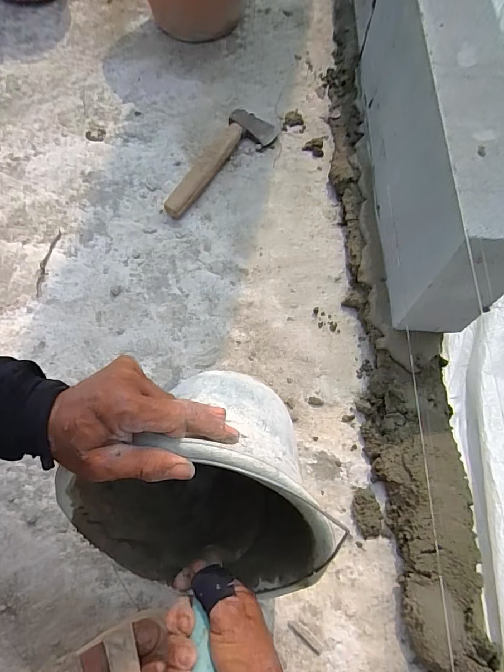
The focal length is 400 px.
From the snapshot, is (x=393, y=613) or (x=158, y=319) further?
(x=158, y=319)

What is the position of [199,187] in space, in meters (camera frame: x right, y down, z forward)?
(-0.091, -0.250, 0.727)

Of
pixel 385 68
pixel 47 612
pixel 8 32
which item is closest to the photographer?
pixel 47 612

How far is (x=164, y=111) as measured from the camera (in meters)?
0.820

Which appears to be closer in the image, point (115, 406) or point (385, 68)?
point (115, 406)

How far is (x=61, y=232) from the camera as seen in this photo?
0.684 metres

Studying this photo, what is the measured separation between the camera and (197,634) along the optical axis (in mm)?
301

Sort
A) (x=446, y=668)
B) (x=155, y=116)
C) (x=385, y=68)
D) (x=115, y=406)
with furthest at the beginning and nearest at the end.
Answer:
(x=155, y=116)
(x=385, y=68)
(x=446, y=668)
(x=115, y=406)

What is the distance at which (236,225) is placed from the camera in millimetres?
708

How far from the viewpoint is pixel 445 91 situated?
50.7 centimetres

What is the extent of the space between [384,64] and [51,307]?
65.9cm

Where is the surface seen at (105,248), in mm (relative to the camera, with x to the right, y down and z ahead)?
(-240, -137, 670)

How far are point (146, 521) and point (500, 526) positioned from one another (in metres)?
0.619

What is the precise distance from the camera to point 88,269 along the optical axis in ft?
2.132

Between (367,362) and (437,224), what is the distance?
20.8cm

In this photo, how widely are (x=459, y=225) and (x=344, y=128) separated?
0.466 metres

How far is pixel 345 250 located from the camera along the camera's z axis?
68.3 cm

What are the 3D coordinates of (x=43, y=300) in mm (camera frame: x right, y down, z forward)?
(-320, -50, 617)

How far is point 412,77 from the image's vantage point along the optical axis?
58.4 centimetres

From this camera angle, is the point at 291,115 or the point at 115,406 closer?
the point at 115,406

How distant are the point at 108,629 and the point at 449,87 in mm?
747

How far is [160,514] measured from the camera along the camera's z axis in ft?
1.433

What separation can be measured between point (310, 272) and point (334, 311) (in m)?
0.079
